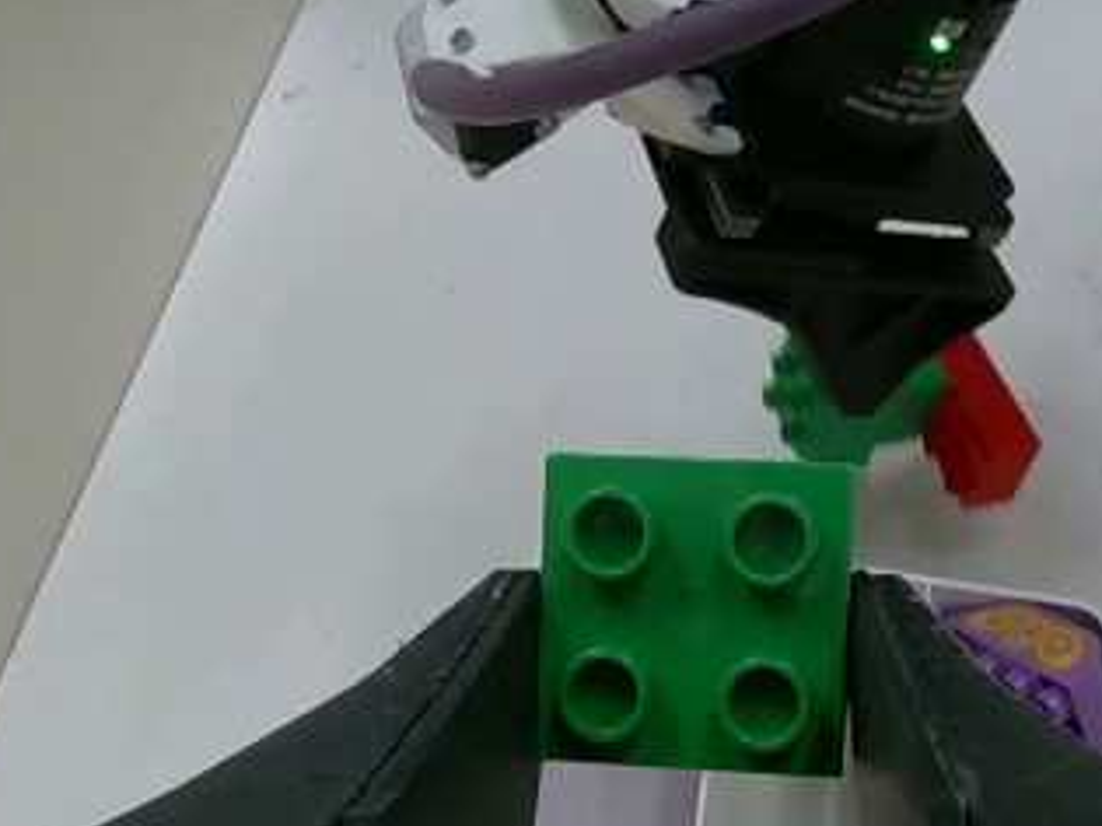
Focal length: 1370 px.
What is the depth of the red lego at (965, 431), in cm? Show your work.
True span ≈ 3.3 cm
Edges: (929, 454), (1015, 401)
Apparent span = √((1015 − 929)² + (454 − 401)²) = 101 px
Distance from the camera = focal length × true span / apparent span = 1370 × 3.3 / 101 = 44.8 cm
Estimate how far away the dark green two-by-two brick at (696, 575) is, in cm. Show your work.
True span ≈ 3.0 cm
Edges: (686, 768), (702, 464)
Apparent span = √((702 − 686)² + (768 − 464)²) = 304 px
Distance from the camera = focal length × true span / apparent span = 1370 × 3.0 / 304 = 13.5 cm
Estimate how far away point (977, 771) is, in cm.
8.9
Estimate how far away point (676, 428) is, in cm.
55.5
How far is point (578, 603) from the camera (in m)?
0.14
